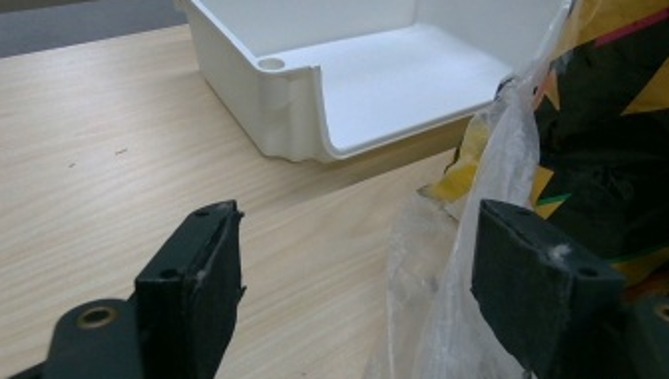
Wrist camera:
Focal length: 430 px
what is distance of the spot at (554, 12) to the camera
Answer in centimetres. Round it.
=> About 38 cm
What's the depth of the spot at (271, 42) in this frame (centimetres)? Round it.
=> About 42 cm
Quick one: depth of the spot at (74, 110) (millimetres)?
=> About 347 mm
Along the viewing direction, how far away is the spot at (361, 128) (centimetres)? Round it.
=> About 34 cm
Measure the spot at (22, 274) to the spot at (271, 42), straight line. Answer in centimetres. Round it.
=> About 29 cm
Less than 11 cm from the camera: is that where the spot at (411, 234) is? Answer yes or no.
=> No
